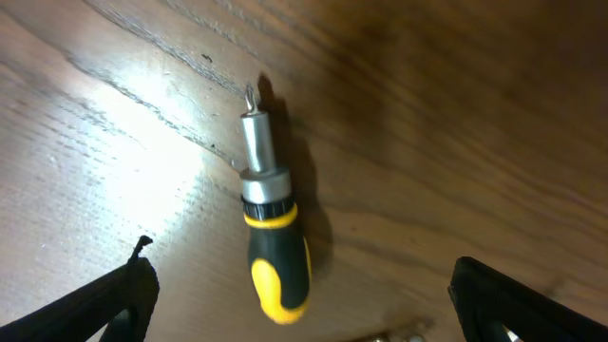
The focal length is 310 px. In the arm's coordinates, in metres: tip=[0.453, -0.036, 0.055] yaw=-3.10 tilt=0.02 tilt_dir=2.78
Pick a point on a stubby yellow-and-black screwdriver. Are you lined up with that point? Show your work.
Stubby yellow-and-black screwdriver: pixel (279, 257)
Where the gripper would land: (299, 195)
Error right in the image ≈ -0.009 m
Error up in the image ≈ -0.025 m
Image right, in the arm's axes = (cos(yaw), sin(yaw)) = (cos(-3.10), sin(-3.10)) = (-0.999, -0.042)
Image up, in the arm's axes = (-sin(yaw), cos(yaw)) = (0.042, -0.999)
Move = error right × image right + error up × image up = -0.009 × (-0.999, -0.042) + (-0.025) × (0.042, -0.999) = (0.008, 0.025) m
Goal = tip + move = (0.453, -0.036) + (0.008, 0.025) = (0.461, -0.011) m
Length of the move = √(0.008² + 0.025²) = 0.026 m
Lined up (within 0.02 m)? 0.026 ≥ 0.02, so no
